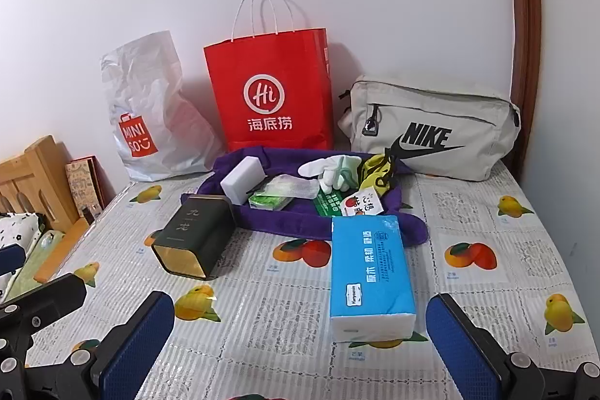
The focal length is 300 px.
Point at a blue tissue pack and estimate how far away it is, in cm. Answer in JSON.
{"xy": [371, 300], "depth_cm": 28.0}
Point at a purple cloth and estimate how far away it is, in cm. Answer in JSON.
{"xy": [298, 219], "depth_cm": 43.6}
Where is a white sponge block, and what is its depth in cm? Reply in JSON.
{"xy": [247, 173], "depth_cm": 51.5}
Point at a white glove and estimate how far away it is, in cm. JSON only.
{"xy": [336, 171], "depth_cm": 50.4}
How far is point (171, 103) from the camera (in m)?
0.536
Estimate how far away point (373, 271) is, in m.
0.307
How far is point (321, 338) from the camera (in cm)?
31.3
